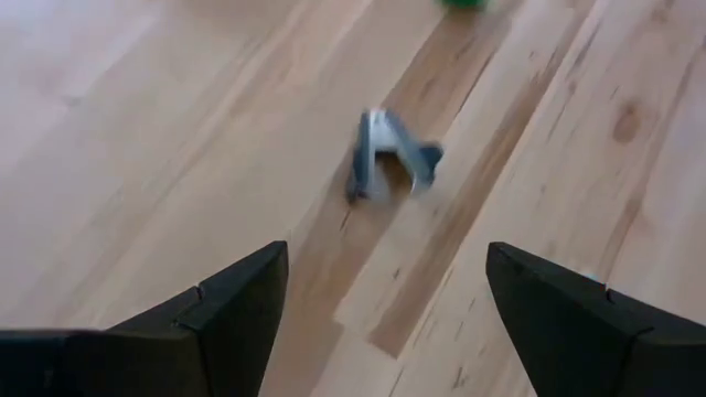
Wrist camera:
How far is the spot at [467, 237] from where the picture was taken? Report lengths in centimetres.
I'd estimate 21.8cm.
When you look at this picture and think about how far things are from the camera, which would you say is nearer, the spot at [363, 150] or the spot at [444, 117]?
The spot at [363, 150], by the look of it.
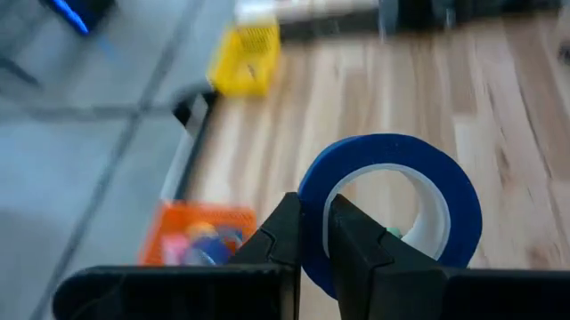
How far is the spot at [401, 53] from where the picture was taken? Report lengths in centimetres.
I'd estimate 50.7cm.
When you look at this picture and think about how far things are from the camera, which would you say is nearer, the spot at [441, 173] or the spot at [62, 17]?
The spot at [441, 173], by the look of it.
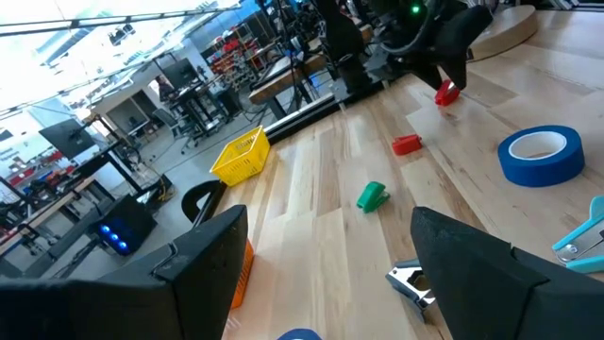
How far is the spot at [18, 149] from where the picture was taken? Report lengths in centimetres.
I'd estimate 316.2cm.
When you look at this picture and think about how far things are from the camera, which would you say is nearer, the spot at [455, 316] or the spot at [417, 90]?
The spot at [455, 316], by the look of it.
